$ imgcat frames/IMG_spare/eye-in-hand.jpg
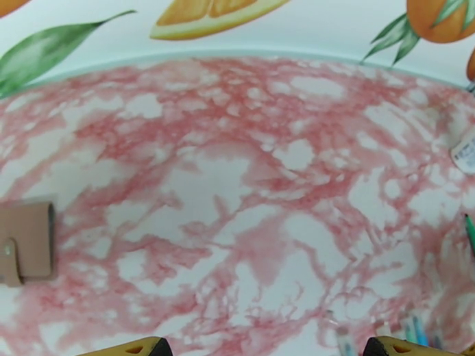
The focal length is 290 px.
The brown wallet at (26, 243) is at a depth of 0.197 m.
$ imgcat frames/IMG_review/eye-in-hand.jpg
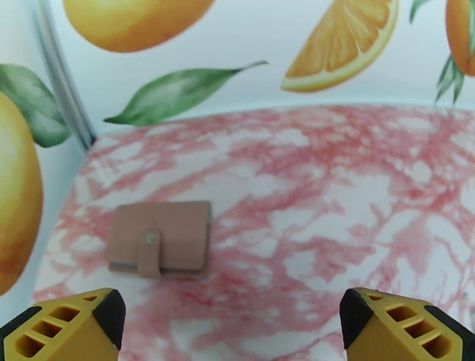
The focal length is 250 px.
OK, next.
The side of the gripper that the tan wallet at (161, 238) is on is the left.
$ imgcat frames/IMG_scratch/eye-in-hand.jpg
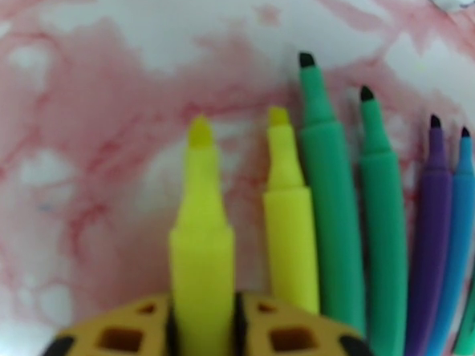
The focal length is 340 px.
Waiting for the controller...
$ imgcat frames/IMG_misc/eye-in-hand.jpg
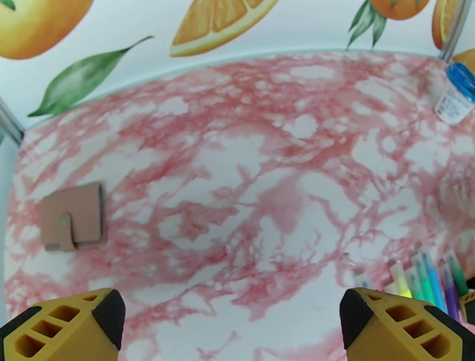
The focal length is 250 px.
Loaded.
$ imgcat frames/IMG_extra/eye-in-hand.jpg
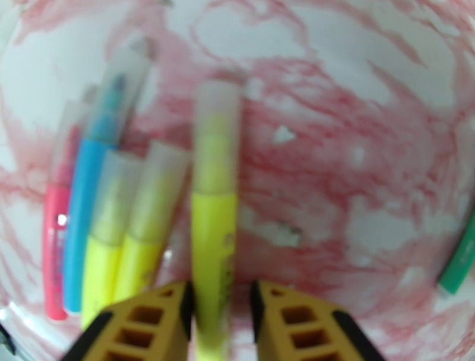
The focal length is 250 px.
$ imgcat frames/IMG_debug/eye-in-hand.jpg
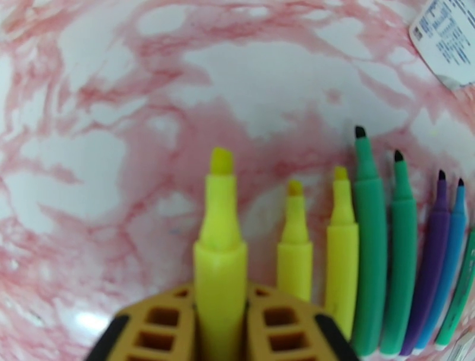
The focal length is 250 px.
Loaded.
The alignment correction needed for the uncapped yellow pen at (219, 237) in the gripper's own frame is 0.004 m to the left and 0.040 m up.
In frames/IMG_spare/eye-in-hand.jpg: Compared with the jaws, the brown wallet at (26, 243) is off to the left.
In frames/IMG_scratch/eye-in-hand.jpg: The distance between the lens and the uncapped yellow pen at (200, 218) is 0.075 m.
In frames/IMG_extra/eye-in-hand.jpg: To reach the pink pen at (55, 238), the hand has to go left.
